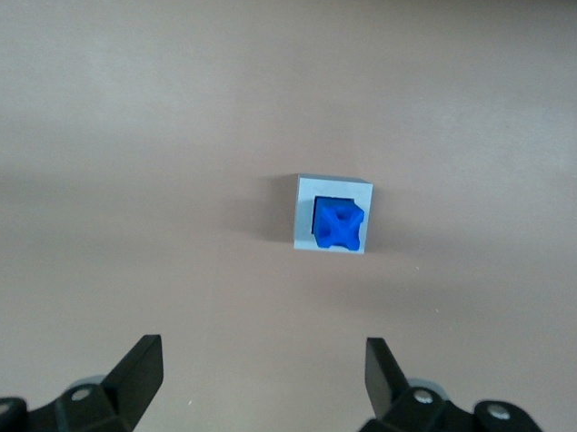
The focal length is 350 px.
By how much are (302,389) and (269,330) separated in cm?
12.0

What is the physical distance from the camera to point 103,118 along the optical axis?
1.600ft

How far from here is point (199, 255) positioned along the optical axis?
1.732ft

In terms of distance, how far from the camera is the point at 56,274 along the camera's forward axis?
0.531 metres

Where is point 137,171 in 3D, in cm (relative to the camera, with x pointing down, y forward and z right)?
(-6.3, 50.3, -21.6)

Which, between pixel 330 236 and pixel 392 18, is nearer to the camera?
pixel 330 236

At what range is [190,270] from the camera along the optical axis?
53.2 centimetres

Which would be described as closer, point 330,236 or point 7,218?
point 330,236

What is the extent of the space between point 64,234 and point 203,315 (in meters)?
0.238

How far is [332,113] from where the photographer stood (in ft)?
1.604

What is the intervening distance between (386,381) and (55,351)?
0.623 m

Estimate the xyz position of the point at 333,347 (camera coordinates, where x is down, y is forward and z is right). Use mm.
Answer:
(211, 559, 73)

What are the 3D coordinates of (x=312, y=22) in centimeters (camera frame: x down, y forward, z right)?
(-26.0, 46.6, 3.2)

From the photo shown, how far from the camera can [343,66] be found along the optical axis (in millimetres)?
477

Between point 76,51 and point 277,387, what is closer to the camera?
point 76,51

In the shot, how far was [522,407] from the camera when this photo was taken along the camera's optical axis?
1.910ft

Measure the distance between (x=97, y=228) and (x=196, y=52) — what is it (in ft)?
0.956

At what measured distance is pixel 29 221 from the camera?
1.690 feet

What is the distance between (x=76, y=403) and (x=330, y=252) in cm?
45.2

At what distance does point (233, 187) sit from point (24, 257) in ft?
1.096

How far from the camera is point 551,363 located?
568 mm

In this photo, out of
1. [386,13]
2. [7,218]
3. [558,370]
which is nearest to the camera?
[386,13]

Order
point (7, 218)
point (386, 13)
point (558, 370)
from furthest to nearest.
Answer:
1. point (558, 370)
2. point (7, 218)
3. point (386, 13)
